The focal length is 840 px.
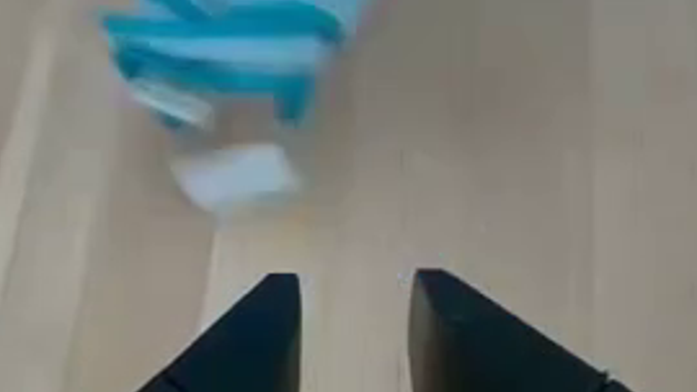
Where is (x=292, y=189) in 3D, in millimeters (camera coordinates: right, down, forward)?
(-22, -3, 319)

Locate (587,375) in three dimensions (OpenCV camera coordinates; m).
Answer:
(0.021, 0.016, 0.078)

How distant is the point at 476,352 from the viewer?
8.3cm

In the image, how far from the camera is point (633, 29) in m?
0.335

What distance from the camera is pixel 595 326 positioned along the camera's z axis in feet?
0.978

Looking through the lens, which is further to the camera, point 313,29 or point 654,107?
point 654,107

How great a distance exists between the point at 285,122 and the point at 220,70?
56 mm

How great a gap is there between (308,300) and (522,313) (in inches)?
2.98

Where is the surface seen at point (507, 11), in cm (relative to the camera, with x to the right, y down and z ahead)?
(6.3, -7.4, 34.0)

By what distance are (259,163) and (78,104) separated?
80 mm

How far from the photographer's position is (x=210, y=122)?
328 mm

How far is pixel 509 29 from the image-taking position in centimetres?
33.7

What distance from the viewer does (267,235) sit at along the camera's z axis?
0.313 meters

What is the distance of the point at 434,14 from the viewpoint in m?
0.341

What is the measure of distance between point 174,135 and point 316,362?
0.105 m

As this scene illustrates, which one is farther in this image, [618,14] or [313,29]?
[618,14]

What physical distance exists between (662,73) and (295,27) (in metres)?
0.151

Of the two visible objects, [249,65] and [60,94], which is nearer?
[249,65]

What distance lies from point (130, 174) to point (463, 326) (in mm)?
255

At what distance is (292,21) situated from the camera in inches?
10.38

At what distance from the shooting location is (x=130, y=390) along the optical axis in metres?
0.295
